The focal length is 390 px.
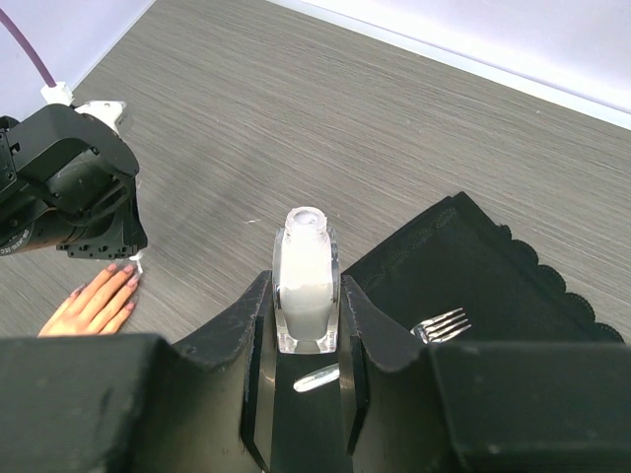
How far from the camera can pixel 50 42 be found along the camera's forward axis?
650 mm

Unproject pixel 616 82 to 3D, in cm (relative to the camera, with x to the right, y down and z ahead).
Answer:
(35.6, -18.3, 45.4)

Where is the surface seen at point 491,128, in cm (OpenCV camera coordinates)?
(21.9, -13.5, 48.2)

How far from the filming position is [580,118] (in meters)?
0.464

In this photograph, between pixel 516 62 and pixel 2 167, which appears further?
pixel 516 62

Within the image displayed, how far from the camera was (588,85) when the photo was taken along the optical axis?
47.3cm

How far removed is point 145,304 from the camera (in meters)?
0.486

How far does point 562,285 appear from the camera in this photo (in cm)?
40.1

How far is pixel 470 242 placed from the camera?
0.429 m

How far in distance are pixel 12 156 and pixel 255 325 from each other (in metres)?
0.257

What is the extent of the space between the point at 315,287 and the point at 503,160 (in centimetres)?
42.8

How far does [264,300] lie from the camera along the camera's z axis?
110mm

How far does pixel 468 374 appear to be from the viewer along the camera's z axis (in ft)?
0.113

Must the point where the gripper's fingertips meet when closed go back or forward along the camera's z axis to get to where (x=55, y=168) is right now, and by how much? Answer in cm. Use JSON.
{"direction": "forward", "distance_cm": 11.1}

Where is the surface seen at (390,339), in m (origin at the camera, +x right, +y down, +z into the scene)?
(0.016, 0.022, 0.083)

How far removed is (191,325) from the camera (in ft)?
1.527

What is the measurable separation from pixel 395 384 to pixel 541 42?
55.5 cm

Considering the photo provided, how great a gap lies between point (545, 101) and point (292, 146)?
0.327m

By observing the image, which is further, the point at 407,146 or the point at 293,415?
the point at 407,146

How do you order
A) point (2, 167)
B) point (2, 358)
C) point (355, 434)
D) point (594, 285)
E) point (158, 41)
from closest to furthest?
1. point (2, 358)
2. point (355, 434)
3. point (2, 167)
4. point (594, 285)
5. point (158, 41)

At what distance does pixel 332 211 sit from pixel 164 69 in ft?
1.272

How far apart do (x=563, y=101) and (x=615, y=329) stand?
0.277 m

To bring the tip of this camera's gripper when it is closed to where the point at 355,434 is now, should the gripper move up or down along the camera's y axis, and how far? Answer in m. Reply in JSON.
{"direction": "down", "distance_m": 0.026}

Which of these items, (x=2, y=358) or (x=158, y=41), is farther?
(x=158, y=41)

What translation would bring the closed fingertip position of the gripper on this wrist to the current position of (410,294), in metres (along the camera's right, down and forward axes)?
(0.105, 0.046, 0.273)

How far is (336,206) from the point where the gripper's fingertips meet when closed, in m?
0.340

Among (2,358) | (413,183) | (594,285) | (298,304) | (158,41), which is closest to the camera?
(2,358)
